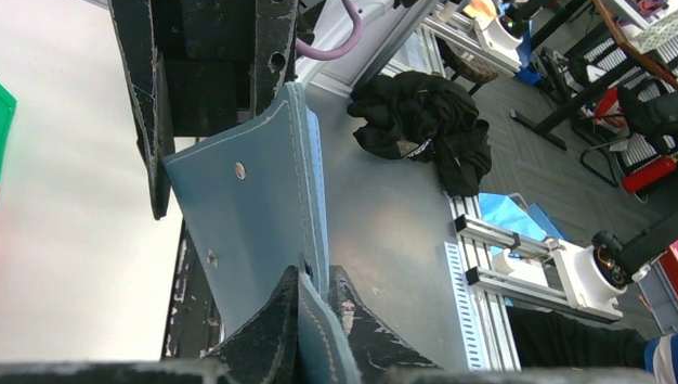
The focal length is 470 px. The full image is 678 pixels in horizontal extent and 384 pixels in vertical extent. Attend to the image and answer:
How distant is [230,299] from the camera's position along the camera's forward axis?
8.07 inches

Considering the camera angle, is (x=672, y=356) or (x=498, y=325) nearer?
(x=498, y=325)

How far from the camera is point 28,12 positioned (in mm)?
644

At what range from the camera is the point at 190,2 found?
24.0 centimetres

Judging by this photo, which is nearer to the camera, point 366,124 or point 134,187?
point 134,187

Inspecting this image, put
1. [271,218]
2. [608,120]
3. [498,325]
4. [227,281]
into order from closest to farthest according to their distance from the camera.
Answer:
[271,218] → [227,281] → [498,325] → [608,120]

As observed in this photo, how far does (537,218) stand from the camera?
7.784 feet

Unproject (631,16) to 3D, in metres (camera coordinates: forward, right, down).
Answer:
(0.915, 0.553, -0.330)

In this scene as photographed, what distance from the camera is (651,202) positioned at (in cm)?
394.4

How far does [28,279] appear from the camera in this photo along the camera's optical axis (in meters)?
0.465

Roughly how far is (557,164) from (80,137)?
3.419m

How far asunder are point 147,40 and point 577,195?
355.3cm

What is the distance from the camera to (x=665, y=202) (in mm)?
3880

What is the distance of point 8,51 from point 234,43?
20.17 inches

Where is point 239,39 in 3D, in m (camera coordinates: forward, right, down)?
(0.255, -0.054, -0.082)

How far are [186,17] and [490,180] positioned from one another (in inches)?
106.05

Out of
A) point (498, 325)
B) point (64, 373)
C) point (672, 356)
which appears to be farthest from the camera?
point (672, 356)

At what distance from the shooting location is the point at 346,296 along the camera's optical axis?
0.112 meters

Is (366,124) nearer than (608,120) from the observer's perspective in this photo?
Yes

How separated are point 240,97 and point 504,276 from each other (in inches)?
28.32

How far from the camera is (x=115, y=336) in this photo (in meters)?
0.480

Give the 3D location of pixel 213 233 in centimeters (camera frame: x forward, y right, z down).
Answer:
(20.1, -5.5, 1.8)

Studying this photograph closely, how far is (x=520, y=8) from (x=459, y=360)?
1.100 metres
